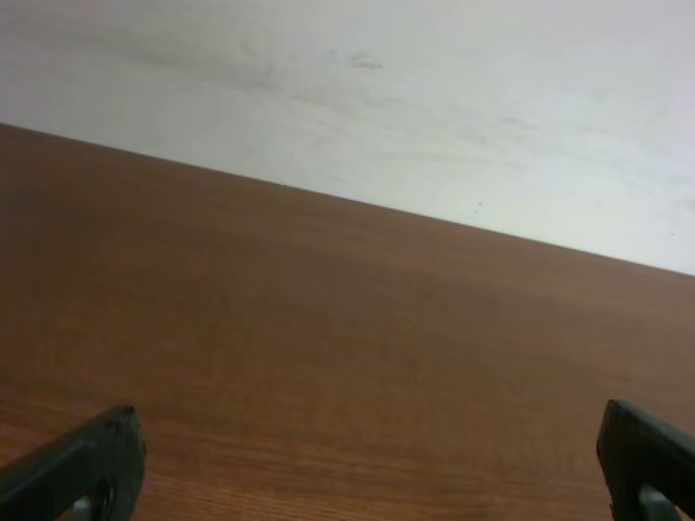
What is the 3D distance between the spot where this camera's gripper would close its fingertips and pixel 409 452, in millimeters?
232

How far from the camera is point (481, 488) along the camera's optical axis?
0.289m

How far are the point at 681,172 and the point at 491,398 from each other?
1.447 feet

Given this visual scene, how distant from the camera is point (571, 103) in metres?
0.552

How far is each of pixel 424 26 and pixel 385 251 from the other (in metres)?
0.260

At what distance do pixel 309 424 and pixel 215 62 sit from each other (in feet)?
1.491

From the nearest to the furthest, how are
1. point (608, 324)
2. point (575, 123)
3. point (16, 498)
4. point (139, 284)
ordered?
point (16, 498)
point (139, 284)
point (608, 324)
point (575, 123)

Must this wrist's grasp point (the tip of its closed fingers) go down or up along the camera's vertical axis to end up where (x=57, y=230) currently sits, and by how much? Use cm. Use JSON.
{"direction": "up", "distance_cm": 6.2}

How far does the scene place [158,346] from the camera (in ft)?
1.144

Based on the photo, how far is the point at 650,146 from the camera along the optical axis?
1.856 feet

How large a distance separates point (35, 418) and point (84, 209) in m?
0.271

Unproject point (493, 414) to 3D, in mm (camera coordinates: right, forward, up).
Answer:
(109, 345, -116)

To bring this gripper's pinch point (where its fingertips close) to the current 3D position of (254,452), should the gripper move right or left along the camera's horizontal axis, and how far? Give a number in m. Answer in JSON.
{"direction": "left", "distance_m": 0.060}

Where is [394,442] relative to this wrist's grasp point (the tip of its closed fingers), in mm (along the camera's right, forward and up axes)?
(27, 215, -86)

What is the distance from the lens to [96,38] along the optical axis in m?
0.572

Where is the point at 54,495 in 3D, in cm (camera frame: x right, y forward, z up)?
(-4.4, 7.2, -3.5)

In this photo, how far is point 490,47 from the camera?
53.3cm

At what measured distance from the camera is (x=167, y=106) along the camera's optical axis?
60.5cm

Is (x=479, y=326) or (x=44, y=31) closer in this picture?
(x=479, y=326)

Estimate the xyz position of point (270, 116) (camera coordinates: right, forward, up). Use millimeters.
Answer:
(-97, 598, 181)

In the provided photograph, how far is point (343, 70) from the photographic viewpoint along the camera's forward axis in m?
0.562

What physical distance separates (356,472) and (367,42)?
1.519 feet

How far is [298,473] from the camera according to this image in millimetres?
278

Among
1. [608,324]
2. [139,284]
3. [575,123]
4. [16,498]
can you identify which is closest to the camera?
[16,498]

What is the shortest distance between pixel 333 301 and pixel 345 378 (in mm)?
97

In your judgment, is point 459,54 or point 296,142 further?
point 296,142
